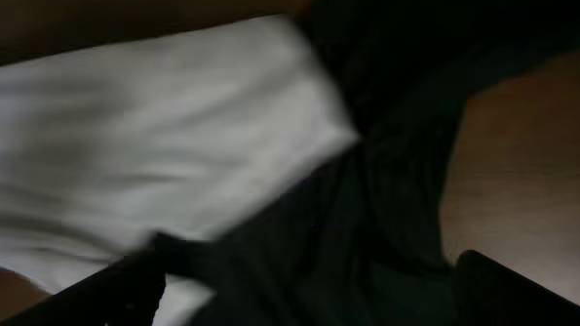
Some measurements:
Q: I need the distance between the fingertips and the white cloth at pixel <162, 130>.
A) 27.8 cm
B) 16.7 cm
A: A)
